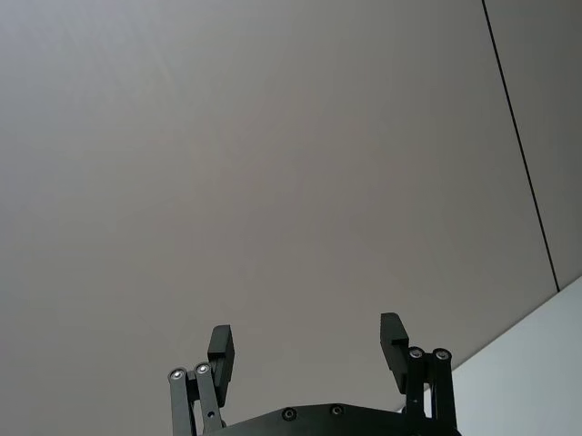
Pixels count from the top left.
| camera range to pixel (322, 287) | 392mm |
| pixel (312, 206) distance from viewpoint | 383mm |
| pixel (402, 68) distance from viewpoint | 412mm |
| pixel (492, 131) observed depth | 464mm |
| distance from camera to pixel (561, 404) | 369mm |
